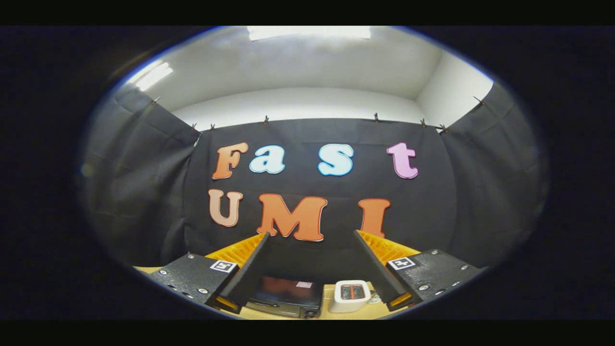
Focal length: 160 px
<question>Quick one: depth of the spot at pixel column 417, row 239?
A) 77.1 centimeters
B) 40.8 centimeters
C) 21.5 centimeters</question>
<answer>A</answer>
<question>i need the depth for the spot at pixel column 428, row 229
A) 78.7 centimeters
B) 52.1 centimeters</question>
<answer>A</answer>
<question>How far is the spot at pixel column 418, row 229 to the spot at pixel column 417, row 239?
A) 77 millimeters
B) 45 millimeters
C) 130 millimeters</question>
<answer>A</answer>
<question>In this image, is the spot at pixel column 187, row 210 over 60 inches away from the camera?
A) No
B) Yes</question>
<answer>A</answer>
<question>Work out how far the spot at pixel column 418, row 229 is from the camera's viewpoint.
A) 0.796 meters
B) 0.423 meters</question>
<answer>A</answer>
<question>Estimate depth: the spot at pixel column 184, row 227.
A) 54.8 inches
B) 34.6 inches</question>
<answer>B</answer>
